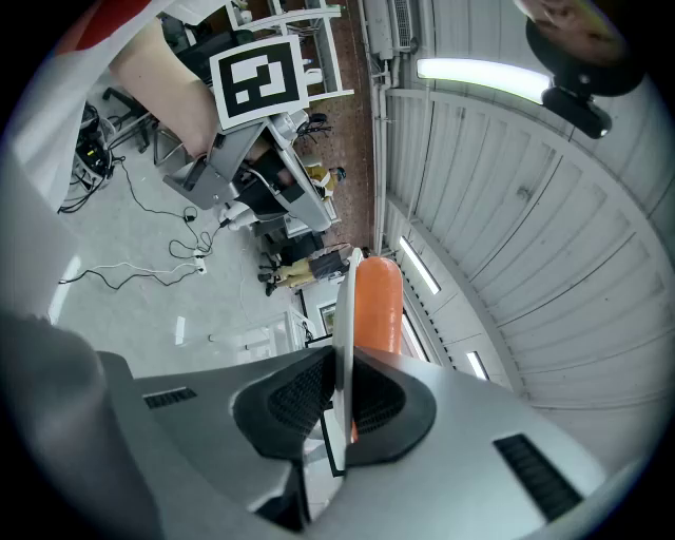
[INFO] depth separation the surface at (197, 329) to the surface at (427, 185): 1.09 m.
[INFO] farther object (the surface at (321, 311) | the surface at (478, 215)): The surface at (321, 311).
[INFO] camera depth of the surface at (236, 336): 1.41 m.
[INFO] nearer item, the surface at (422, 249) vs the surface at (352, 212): The surface at (422, 249).
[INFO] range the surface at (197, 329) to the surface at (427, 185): 3.22 m.
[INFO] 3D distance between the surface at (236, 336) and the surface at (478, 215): 2.97 m.
